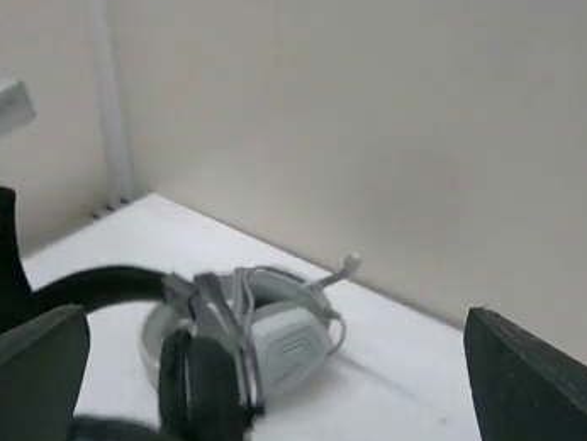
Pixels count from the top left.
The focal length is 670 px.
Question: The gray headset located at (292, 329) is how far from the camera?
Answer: 65.3 cm

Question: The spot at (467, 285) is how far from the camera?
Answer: 78.8 cm

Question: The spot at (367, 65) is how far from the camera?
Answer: 73.4 cm

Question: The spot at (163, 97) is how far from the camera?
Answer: 96.2 cm

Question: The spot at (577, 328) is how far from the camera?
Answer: 72.2 cm

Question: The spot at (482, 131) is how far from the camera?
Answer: 68.7 cm

